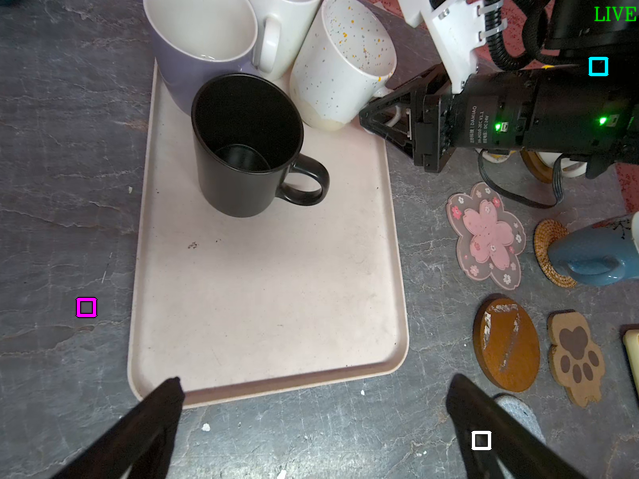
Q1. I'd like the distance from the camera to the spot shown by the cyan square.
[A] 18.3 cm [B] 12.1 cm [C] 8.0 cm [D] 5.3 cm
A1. A

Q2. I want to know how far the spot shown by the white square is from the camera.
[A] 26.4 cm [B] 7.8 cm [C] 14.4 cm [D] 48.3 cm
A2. B

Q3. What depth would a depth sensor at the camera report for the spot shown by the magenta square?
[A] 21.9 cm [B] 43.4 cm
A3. A

